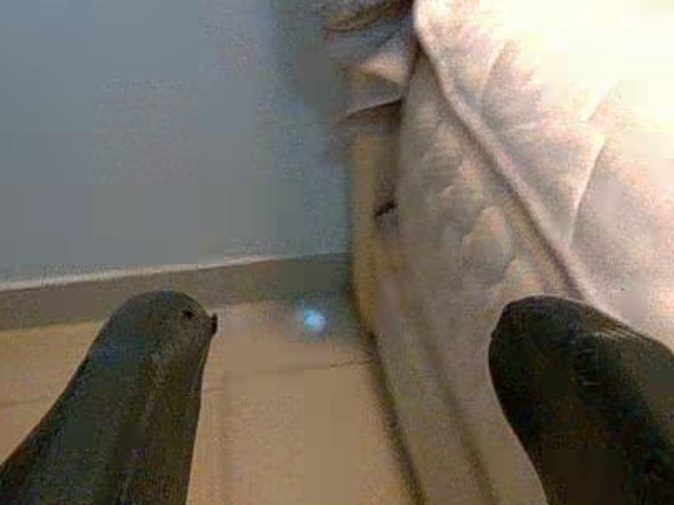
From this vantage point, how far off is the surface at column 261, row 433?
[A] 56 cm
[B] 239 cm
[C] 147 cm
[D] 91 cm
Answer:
D
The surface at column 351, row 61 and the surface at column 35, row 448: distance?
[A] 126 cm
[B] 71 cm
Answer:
B
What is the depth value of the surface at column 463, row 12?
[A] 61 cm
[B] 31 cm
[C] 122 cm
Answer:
A
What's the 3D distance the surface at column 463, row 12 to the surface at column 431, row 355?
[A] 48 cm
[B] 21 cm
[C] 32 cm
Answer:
C
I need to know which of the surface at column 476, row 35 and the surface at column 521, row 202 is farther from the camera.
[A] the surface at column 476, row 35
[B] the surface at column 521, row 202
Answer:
A
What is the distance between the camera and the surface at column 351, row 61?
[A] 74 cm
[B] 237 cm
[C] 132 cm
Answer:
A
